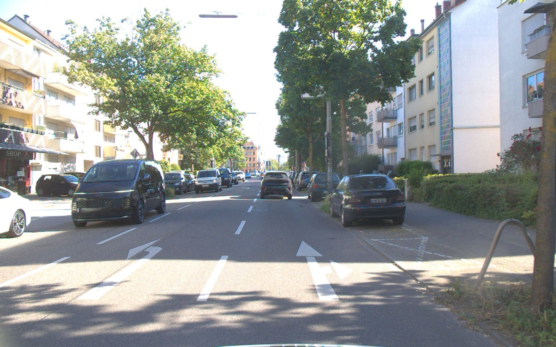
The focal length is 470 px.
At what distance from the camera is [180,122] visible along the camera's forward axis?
103ft

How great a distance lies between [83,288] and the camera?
612cm

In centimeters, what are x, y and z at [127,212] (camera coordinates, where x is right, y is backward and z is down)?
(-460, -1385, 118)

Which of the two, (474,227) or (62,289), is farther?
(474,227)

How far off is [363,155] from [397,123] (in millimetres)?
8972

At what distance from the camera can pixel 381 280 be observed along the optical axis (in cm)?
661

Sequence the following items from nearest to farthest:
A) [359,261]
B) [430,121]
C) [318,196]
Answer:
[359,261] < [318,196] < [430,121]

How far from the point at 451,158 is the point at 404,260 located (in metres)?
27.6

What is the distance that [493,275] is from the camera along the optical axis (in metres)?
6.69

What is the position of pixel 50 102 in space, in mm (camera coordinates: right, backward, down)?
(-20452, -41177, -5737)

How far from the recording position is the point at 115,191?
1392 centimetres

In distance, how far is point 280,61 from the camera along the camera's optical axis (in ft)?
54.7

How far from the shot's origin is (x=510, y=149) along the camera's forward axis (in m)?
24.5

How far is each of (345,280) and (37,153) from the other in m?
36.5

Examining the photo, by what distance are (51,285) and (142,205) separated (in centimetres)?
799

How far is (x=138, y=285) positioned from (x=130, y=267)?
128 cm

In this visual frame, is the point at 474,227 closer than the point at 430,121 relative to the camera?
Yes

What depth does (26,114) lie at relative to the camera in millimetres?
36523

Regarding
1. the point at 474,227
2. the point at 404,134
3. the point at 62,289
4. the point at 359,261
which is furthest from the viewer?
the point at 404,134

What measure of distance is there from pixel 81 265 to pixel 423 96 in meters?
36.4

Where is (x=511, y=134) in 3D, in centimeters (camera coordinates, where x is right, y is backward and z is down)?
(1308, -2671, -196)

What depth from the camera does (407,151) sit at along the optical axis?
44.6 meters

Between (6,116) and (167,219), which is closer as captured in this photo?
(167,219)
